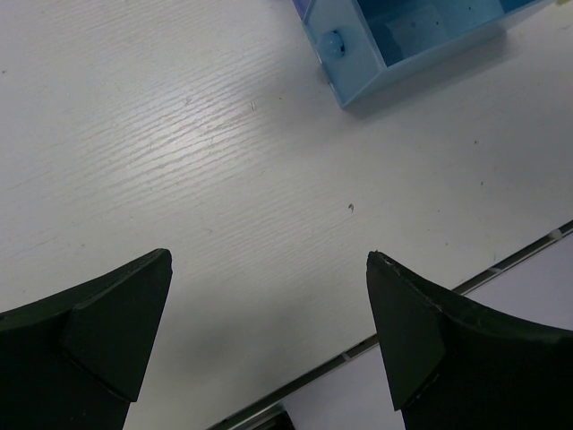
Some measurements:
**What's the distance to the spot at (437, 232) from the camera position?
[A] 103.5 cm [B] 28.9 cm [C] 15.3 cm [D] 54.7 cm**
[B] 28.9 cm

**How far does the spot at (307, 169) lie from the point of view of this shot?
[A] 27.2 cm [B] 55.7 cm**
[A] 27.2 cm

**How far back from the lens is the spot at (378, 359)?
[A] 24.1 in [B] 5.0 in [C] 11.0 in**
[C] 11.0 in

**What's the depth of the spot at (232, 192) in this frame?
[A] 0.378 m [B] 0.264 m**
[B] 0.264 m

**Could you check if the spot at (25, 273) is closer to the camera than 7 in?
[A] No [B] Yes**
[A] No

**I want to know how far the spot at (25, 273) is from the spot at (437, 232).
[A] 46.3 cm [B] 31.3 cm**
[B] 31.3 cm

